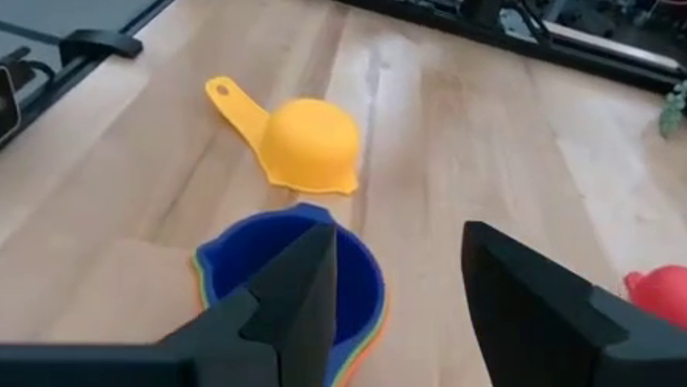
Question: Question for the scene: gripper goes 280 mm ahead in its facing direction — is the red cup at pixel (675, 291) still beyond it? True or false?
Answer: false

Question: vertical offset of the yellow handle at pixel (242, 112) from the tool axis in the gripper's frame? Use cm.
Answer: The gripper should go 4.9 cm down.

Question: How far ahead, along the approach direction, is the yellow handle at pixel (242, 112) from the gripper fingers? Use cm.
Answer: 28.0 cm.

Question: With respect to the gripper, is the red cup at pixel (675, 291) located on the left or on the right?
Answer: Right, as far as I can tell.

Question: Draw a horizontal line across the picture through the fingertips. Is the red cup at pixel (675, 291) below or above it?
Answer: In the picture, the red cup at pixel (675, 291) is below the fingertips.

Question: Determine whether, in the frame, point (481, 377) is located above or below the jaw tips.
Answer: In the frame, point (481, 377) is below the jaw tips.

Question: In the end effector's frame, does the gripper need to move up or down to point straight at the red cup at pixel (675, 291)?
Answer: Move down.

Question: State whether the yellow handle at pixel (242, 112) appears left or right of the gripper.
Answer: The yellow handle at pixel (242, 112)? left.

